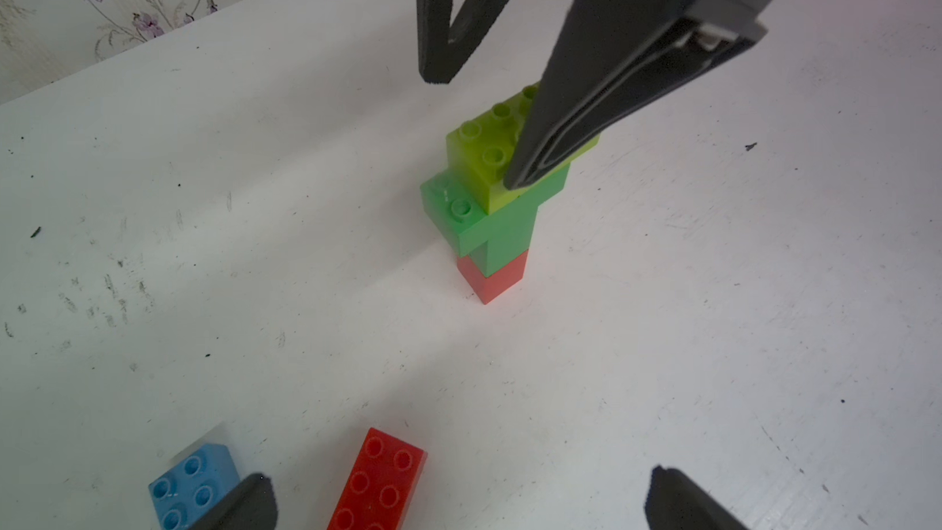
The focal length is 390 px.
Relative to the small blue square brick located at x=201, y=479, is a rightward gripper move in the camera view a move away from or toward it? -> Away from
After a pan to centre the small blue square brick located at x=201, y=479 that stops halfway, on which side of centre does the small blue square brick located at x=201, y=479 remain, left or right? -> Left
